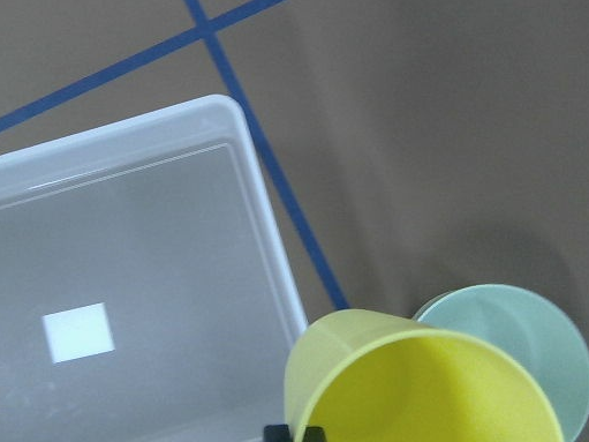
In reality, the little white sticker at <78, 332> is 45 mm wide.
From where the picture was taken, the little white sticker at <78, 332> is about 381 mm away.
